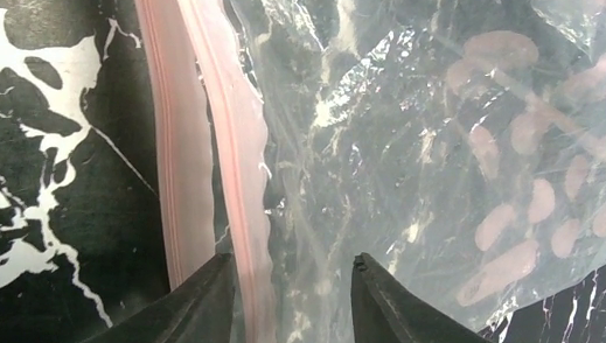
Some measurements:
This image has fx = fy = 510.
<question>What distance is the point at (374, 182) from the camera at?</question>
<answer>approximately 21.1 centimeters</answer>
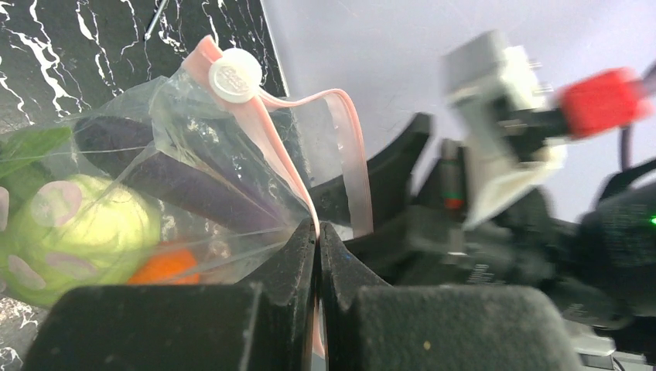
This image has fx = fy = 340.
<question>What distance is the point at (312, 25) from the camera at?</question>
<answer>approximately 65.4 centimeters</answer>
